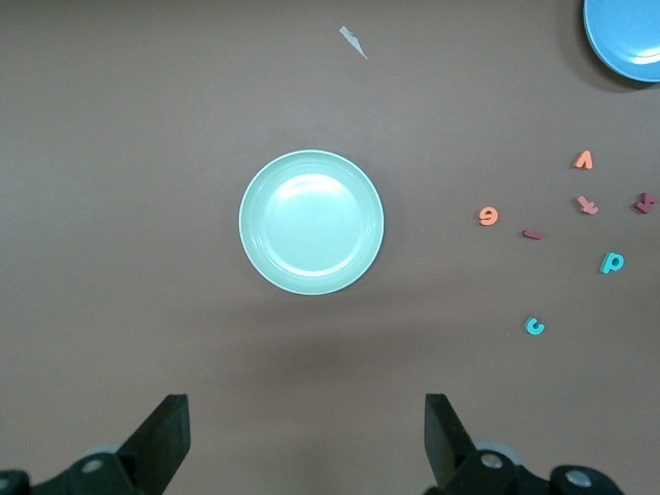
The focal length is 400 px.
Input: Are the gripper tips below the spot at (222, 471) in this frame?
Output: no
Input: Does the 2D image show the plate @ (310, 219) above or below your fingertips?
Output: above
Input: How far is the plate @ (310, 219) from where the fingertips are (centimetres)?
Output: 41 centimeters
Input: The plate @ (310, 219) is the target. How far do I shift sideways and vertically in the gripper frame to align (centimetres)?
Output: left 2 centimeters and up 7 centimeters
